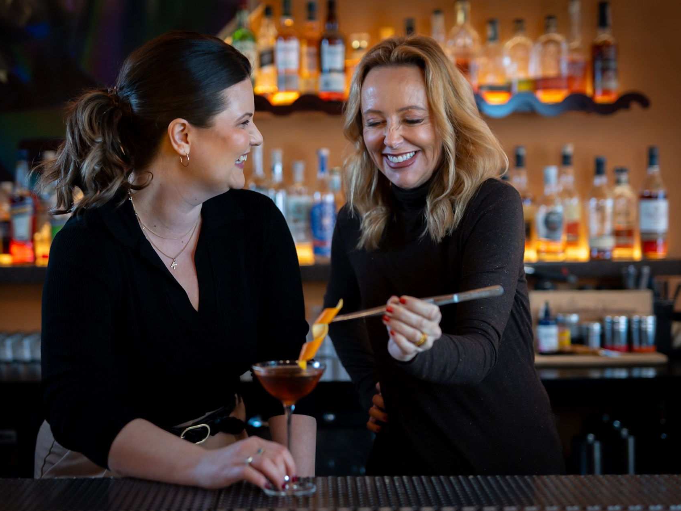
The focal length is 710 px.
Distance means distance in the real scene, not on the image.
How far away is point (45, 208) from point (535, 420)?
2046 millimetres

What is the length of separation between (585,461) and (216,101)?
73.2 inches

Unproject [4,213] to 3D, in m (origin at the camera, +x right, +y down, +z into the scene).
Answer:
(-1.31, -0.16, 2.73)

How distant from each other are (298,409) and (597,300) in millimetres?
1636

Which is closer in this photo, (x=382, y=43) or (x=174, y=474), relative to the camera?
(x=174, y=474)

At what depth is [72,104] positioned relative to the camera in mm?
1466

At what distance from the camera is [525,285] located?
1.51 meters

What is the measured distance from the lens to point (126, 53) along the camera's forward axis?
281 cm

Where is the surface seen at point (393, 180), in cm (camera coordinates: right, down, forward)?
(11, -16, 153)

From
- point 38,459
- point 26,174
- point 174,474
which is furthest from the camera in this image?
point 26,174

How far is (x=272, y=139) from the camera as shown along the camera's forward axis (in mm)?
2863

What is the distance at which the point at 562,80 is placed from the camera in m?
2.66

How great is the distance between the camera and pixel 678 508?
1009 millimetres

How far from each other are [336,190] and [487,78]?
72 cm

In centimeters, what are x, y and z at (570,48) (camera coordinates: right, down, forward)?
(88, -79, 274)

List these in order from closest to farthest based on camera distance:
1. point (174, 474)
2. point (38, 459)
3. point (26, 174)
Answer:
1. point (174, 474)
2. point (38, 459)
3. point (26, 174)

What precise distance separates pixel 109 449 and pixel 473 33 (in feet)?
7.05

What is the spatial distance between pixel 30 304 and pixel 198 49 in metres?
1.91

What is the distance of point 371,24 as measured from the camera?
2.82 meters

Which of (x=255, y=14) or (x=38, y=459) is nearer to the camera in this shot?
(x=38, y=459)

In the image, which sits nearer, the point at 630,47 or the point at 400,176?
the point at 400,176

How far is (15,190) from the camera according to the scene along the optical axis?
2746mm

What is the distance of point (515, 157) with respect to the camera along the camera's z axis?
9.32 feet
